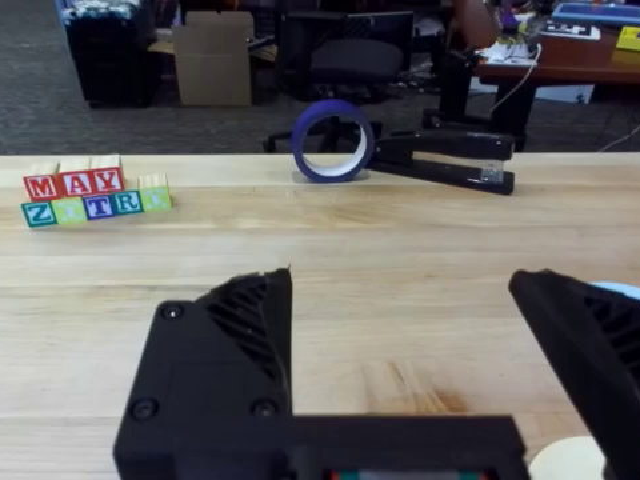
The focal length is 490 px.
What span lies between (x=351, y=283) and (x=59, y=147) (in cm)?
281.5

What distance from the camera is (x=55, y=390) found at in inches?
13.48

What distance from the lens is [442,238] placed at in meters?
0.515

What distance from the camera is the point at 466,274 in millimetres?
469

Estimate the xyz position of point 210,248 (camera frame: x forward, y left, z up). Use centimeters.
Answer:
(48.8, 11.2, -0.9)

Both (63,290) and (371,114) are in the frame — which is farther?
(371,114)

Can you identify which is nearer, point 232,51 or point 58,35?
point 232,51

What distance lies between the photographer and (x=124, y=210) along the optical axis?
52.7 centimetres

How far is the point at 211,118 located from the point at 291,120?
1.721 feet

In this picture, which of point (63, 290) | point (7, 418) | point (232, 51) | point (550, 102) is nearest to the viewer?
point (7, 418)

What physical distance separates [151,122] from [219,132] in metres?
0.492

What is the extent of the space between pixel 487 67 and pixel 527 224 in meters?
0.987

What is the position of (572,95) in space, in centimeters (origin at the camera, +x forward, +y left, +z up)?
(337.3, -169.3, 97.1)

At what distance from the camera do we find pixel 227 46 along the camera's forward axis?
3012 mm

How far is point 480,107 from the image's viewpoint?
2984 millimetres

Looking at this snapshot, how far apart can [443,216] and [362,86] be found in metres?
1.732

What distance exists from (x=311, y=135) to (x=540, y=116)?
1475 millimetres

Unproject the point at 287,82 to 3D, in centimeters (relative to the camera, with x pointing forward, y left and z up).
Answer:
(220.4, 15.0, 71.7)

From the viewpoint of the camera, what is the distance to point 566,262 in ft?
1.594

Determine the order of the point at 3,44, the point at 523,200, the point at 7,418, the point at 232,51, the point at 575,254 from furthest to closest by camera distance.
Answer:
the point at 3,44 → the point at 232,51 → the point at 523,200 → the point at 575,254 → the point at 7,418

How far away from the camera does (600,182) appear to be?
0.624m

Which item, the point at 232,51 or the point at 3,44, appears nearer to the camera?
the point at 232,51

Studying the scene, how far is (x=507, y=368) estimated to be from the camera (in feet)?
1.234
